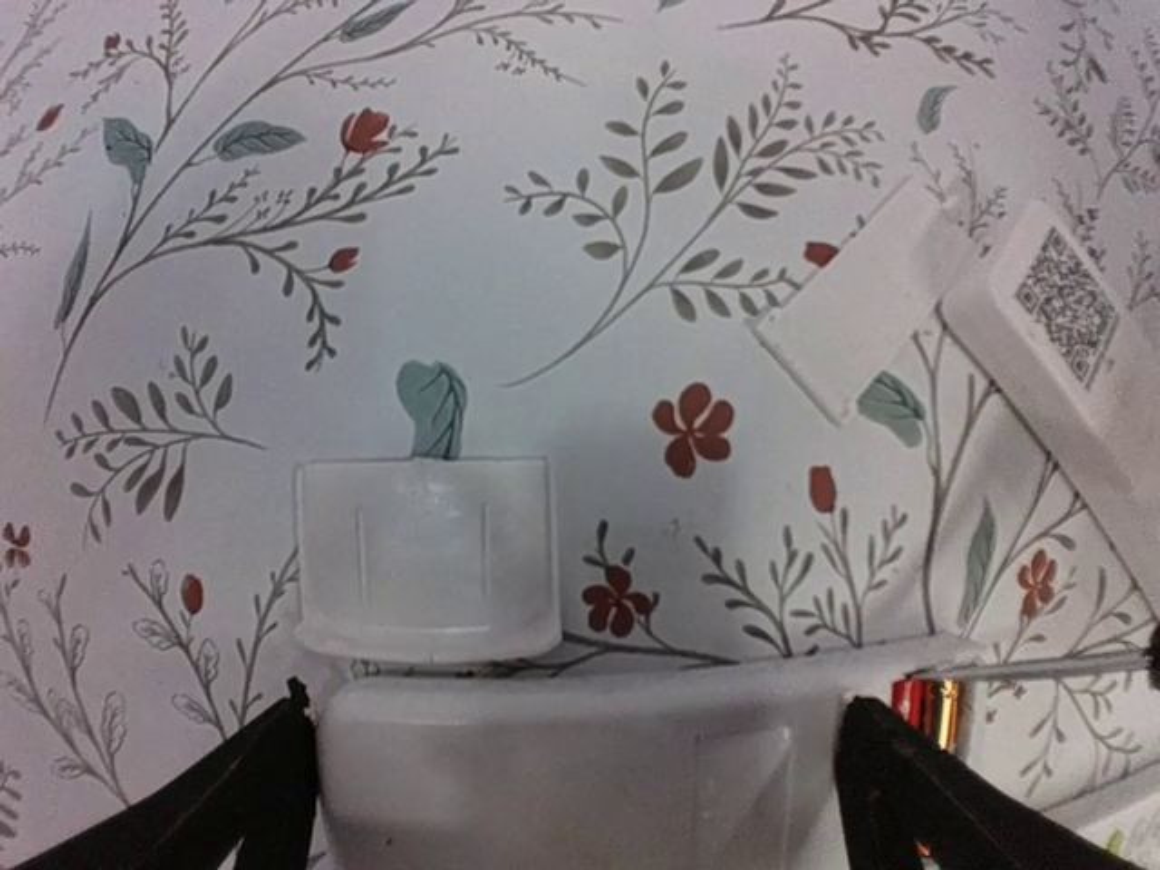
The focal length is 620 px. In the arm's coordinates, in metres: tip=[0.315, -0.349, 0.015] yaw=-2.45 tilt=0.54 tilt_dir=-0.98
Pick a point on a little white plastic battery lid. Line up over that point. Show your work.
Little white plastic battery lid: pixel (425, 553)
Spot straight below the gripper: (577, 739)
Gap right in the image ≈ -0.027 m
Gap up in the image ≈ 0.030 m
Image right, in the arm's axes = (cos(yaw), sin(yaw)) = (cos(-2.45), sin(-2.45)) = (-0.770, -0.638)
Image up, in the arm's axes = (-sin(yaw), cos(yaw)) = (0.638, -0.770)
Move = gap right · image right + gap up · image up = -0.027 · (-0.770, -0.638) + 0.030 · (0.638, -0.770) = (0.040, -0.006) m
Goal = tip + move = (0.315, -0.349) + (0.040, -0.006) = (0.355, -0.355) m
Distance to move = √(0.040² + (-0.006)²) = 0.040 m
Lined up before moving (within 0.02 m)? 0.040 ≥ 0.02, so no
